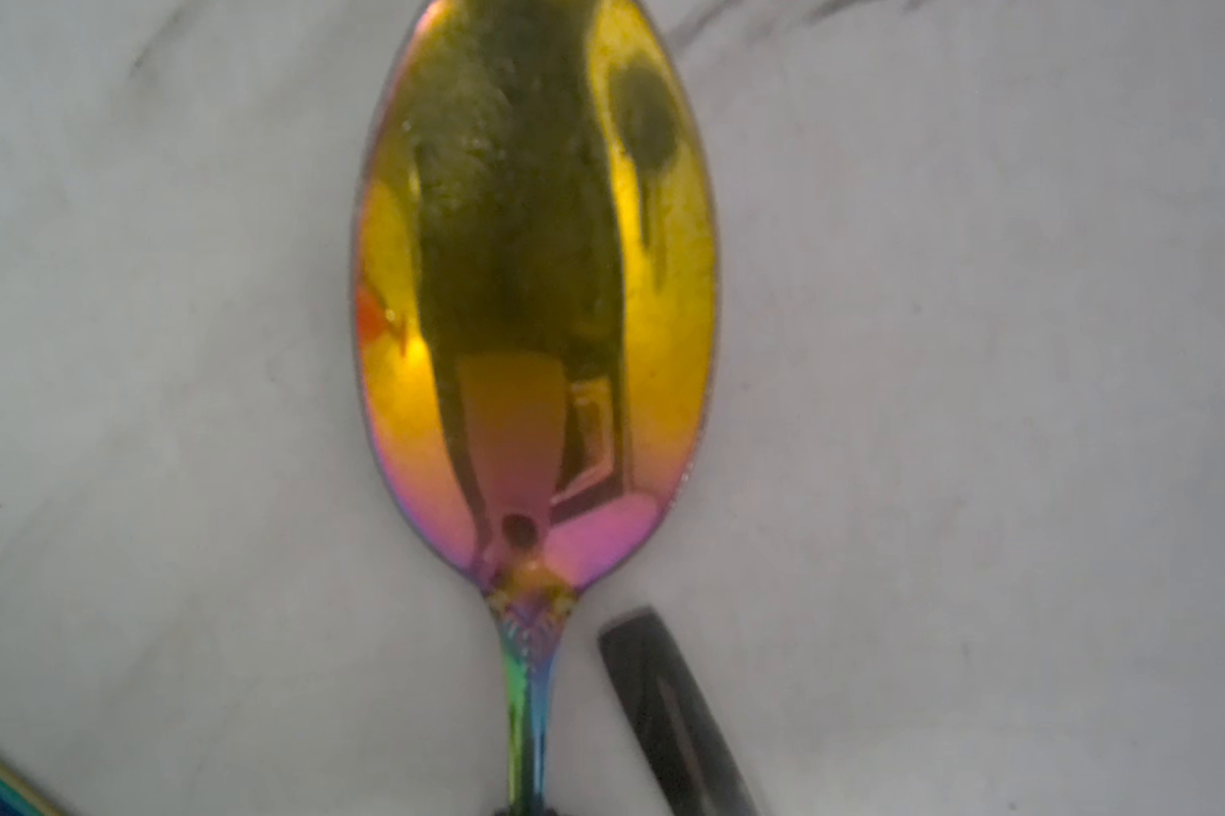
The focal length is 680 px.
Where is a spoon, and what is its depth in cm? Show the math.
Pixel: (535, 206)
Opposite edges: (365, 413), (702, 413)
Size in pixels = 702 - 365 = 337 px
True size ~ 3.9 cm
Distance = focal length * true size / size in pixels = 680 * 3.9 / 337 = 7.9 cm
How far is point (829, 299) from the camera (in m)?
0.09
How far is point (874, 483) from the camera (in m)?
0.09
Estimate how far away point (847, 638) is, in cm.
9.4
